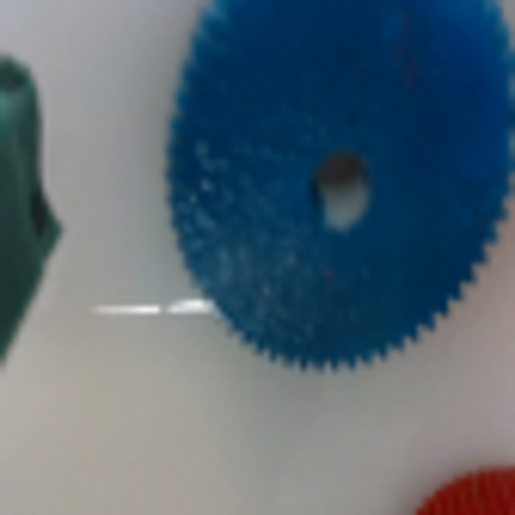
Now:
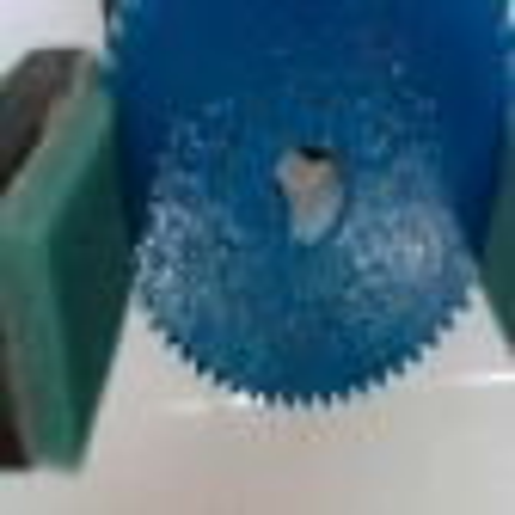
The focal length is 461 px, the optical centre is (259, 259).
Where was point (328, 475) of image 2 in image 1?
out of view
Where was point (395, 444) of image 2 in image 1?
out of view
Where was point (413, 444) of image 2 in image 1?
out of view
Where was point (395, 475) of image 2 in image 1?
out of view
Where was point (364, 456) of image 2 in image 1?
out of view
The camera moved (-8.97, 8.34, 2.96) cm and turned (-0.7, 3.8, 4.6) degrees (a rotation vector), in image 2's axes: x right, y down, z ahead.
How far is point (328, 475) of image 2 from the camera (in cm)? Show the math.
In image 1: out of view, so can't triangulate
Estimated depth ≈ 36.3 cm
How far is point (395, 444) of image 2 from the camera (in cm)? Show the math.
In image 1: out of view, so can't triangulate
Estimated depth ≈ 35.2 cm
